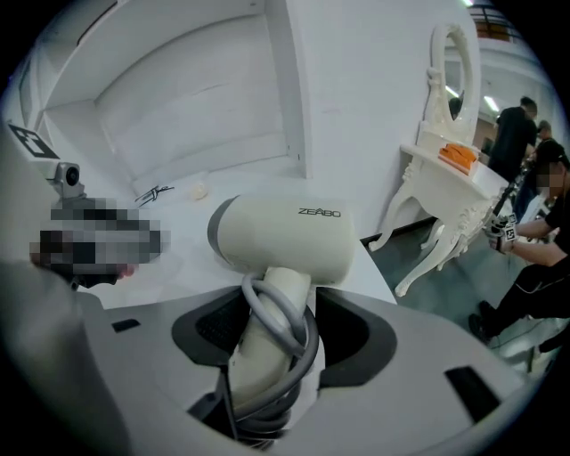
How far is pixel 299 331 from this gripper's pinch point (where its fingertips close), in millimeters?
43

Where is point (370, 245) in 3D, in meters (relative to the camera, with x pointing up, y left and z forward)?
(-0.158, -0.685, 0.951)

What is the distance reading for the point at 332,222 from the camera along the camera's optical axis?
0.08m

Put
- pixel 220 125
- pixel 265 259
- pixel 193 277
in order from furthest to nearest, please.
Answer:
pixel 220 125 → pixel 193 277 → pixel 265 259

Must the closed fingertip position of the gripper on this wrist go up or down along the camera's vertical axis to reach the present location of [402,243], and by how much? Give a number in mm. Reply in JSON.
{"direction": "down", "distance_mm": 111}

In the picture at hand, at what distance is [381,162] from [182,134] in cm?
85.6

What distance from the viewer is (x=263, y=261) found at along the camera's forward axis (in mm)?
94

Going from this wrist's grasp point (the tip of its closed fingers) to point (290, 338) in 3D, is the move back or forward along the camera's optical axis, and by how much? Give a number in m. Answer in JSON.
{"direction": "back", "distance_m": 0.044}

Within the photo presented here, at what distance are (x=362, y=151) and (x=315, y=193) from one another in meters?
0.47

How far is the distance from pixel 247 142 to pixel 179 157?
263 millimetres

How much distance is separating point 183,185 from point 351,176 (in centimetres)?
68.6

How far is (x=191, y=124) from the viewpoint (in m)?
0.33

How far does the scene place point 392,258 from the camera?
3.003ft

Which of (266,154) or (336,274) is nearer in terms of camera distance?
(336,274)

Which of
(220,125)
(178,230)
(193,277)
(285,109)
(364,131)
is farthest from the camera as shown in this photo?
(364,131)

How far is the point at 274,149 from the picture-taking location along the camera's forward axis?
1.424 ft

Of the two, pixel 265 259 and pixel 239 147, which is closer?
pixel 265 259

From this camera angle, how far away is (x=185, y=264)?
156 millimetres

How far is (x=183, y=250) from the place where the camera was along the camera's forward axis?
0.572 feet

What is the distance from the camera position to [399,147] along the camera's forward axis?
0.49m

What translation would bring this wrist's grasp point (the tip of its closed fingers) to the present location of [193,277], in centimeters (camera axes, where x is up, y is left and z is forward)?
(-1.1, 10.5, 3.6)

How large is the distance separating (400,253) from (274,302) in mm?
1331

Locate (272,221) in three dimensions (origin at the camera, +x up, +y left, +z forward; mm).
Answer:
(3, 8, 91)

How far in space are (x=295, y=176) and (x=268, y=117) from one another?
0.861 ft

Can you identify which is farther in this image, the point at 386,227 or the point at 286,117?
the point at 386,227

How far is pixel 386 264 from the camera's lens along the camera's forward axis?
0.90 meters

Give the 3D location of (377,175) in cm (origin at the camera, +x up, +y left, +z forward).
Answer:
(26.0, -47.9, 58.9)
